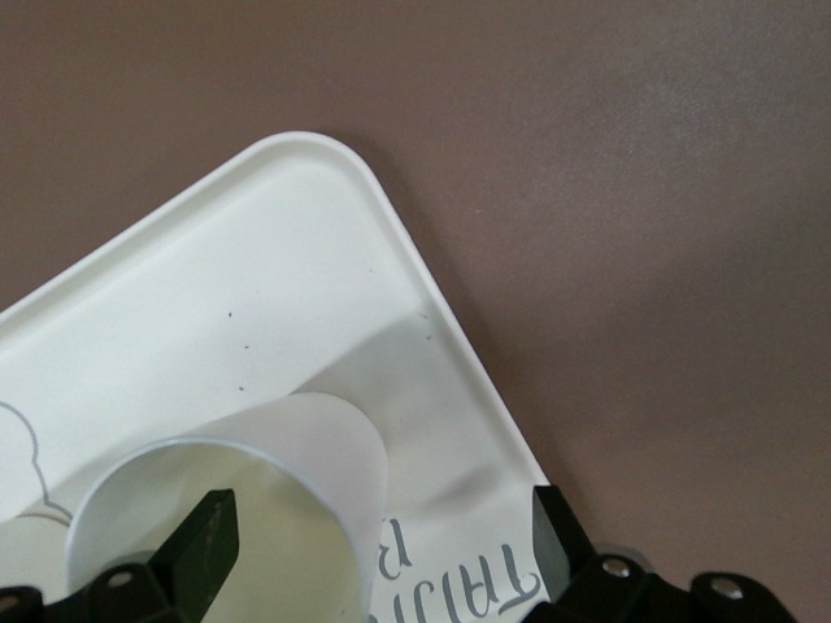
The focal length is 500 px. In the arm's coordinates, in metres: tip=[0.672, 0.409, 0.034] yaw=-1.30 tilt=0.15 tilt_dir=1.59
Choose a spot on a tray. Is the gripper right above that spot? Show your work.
Tray: at (278, 279)
Going straight down, the gripper lands at: (385, 496)
Error right in the image ≈ -0.048 m
Error up in the image ≈ 0.070 m
Image right, in the arm's axes = (cos(yaw), sin(yaw)) = (cos(-1.30), sin(-1.30)) = (0.267, -0.964)
Image up, in the arm's axes = (-sin(yaw), cos(yaw)) = (0.964, 0.267)
Move = error right × image right + error up × image up = -0.048 × (0.267, -0.964) + 0.070 × (0.964, 0.267) = (0.055, 0.065) m
New position = tip + move = (0.672, 0.409) + (0.055, 0.065) = (0.727, 0.474) m
Length of the move = √(0.055² + 0.065²) = 0.085 m
Lined up (within 0.02 m)? 0.085 ≥ 0.02, so no
